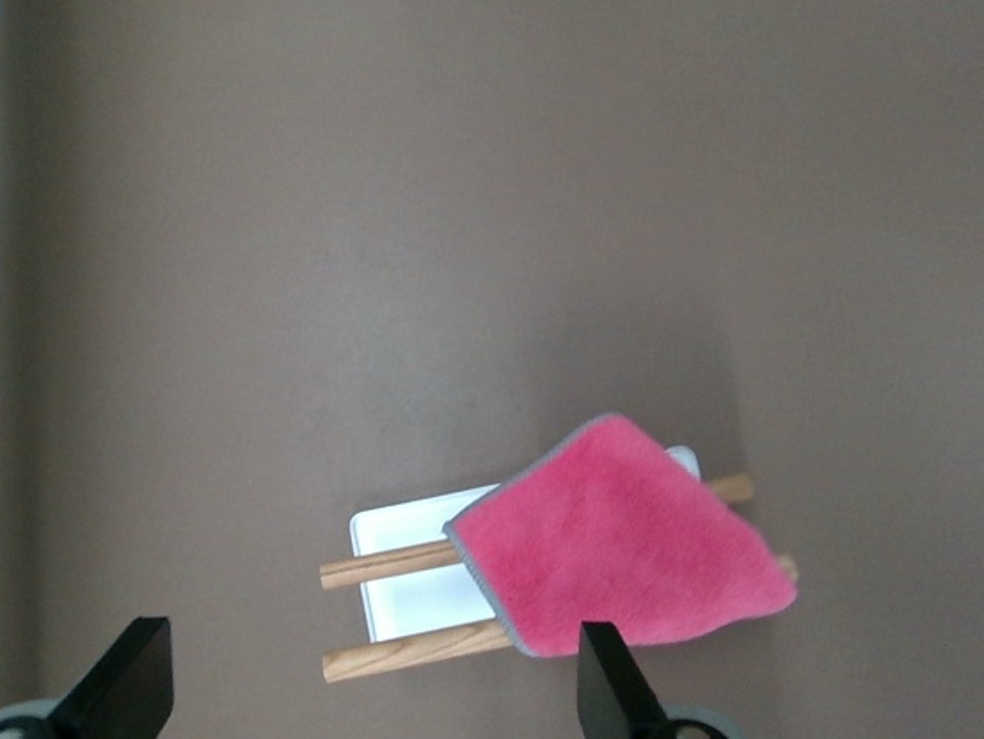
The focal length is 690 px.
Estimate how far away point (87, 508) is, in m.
0.498
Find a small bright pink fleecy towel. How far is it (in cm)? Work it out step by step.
Pixel: (603, 533)
Edge pixels: (511, 638), (714, 496)
Size in the image = sqrt((714 - 511)^2 + (638 - 496)^2) = 248 px
True size: about 12.2 cm
Distance from the camera = focal length * true size / size in the image = 690 * 12.2 / 248 = 33.9 cm
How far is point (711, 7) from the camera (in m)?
0.501
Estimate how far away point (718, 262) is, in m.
0.476
